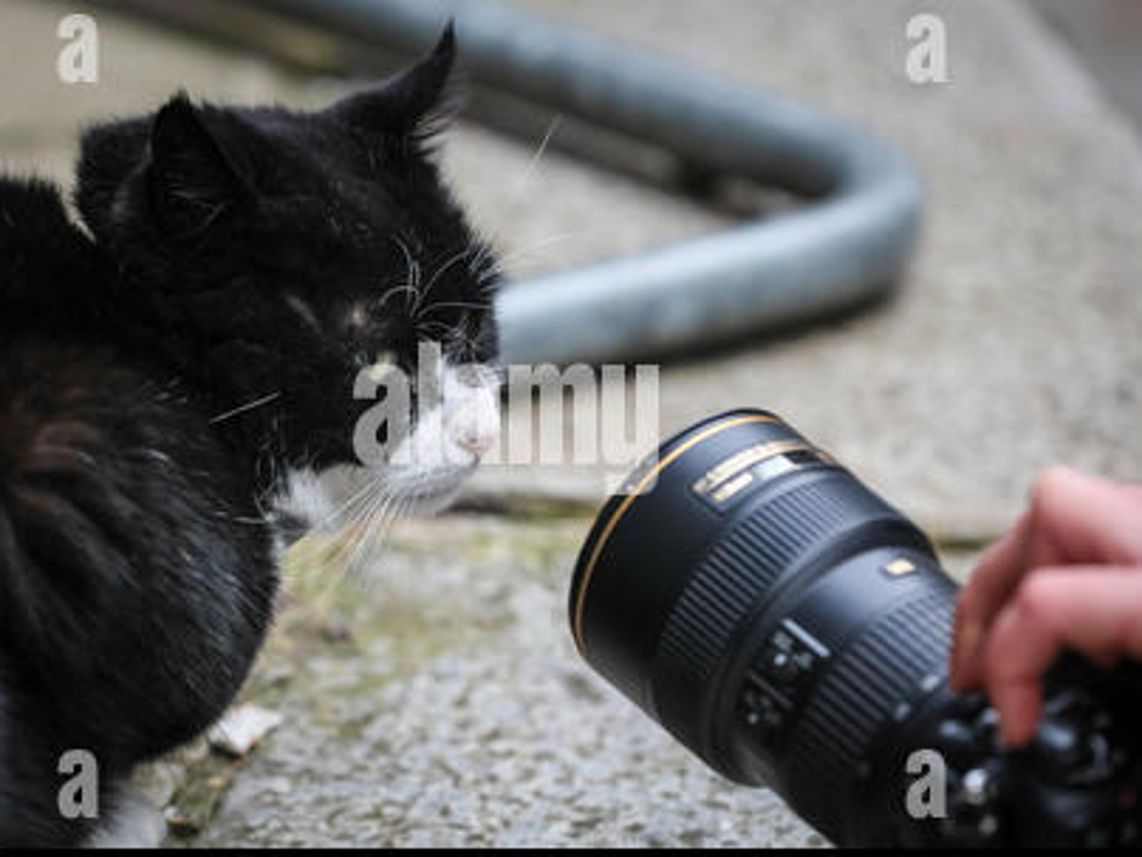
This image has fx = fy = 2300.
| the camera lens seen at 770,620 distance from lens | 596 mm |
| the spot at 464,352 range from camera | 653 mm |
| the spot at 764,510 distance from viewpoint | 606 mm |
